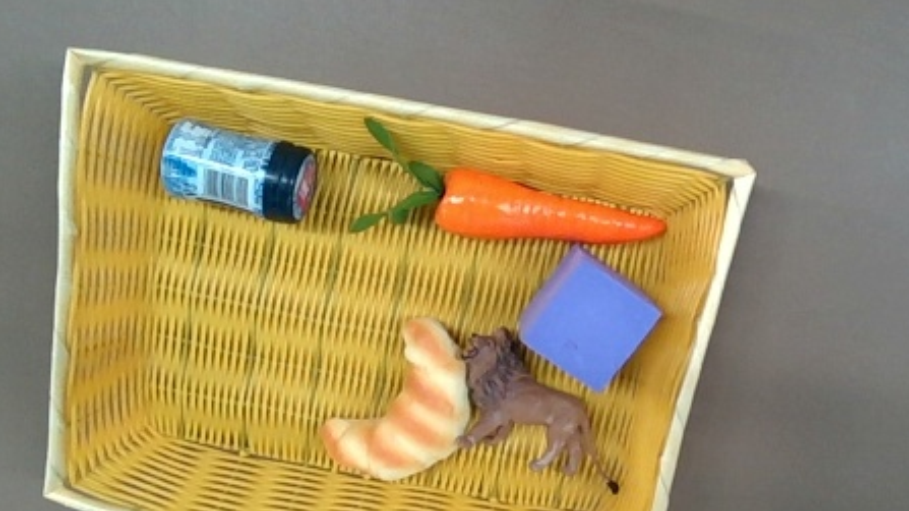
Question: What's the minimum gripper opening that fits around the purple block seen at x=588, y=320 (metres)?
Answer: About 0.068 metres across.

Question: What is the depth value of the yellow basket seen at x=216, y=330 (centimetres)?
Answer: 53.0 centimetres or so.

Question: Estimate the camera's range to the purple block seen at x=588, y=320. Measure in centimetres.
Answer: The depth is 46.8 centimetres.

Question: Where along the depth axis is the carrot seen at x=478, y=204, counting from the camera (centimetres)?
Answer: 47.8 centimetres or so.

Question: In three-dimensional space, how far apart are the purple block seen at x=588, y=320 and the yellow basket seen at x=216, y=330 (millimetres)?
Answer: ~256 millimetres

